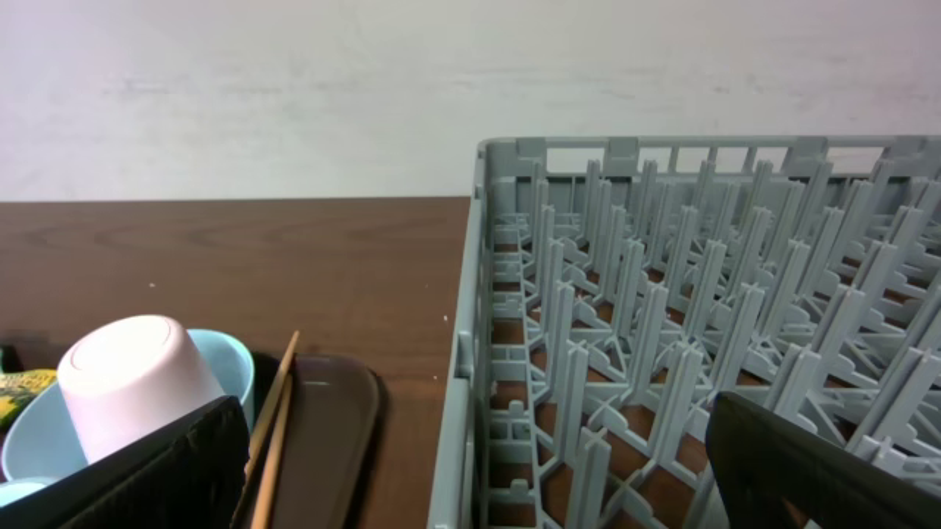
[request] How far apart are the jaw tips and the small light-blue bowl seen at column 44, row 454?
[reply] 28.6 cm away.
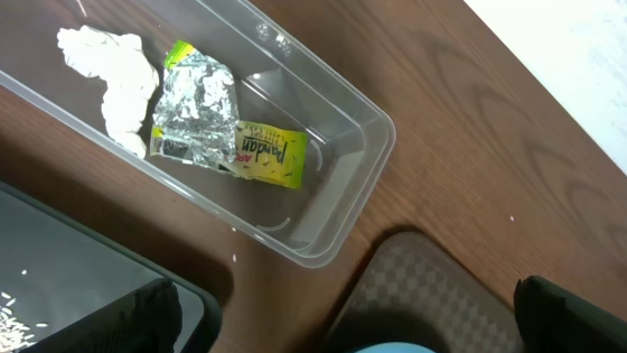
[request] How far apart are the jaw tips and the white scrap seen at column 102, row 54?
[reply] 26.9 cm away.
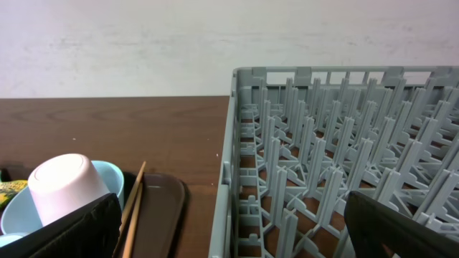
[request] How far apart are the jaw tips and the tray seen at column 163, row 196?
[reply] 25.1 cm away.
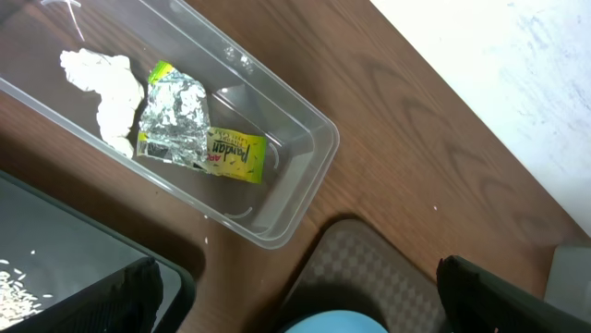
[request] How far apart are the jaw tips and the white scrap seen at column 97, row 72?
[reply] 26.9 cm away.
